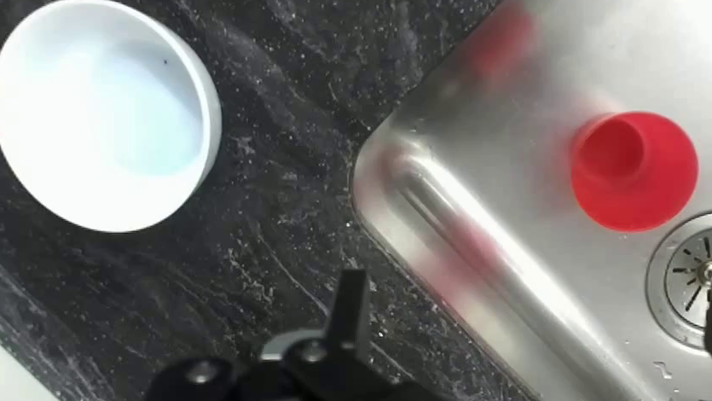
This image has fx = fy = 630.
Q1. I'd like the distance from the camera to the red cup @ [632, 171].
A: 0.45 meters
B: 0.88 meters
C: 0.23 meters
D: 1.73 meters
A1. A: 0.45 meters

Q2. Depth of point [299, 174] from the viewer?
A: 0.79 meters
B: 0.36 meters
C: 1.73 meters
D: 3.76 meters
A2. B: 0.36 meters

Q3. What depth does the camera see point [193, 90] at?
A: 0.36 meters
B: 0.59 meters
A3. A: 0.36 meters

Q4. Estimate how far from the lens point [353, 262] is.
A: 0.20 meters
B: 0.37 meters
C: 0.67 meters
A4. B: 0.37 meters

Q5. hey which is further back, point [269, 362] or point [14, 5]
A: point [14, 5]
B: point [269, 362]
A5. A: point [14, 5]

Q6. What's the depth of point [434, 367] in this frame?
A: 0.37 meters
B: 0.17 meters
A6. A: 0.37 meters

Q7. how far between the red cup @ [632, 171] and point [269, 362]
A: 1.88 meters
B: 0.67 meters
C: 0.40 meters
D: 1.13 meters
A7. C: 0.40 meters

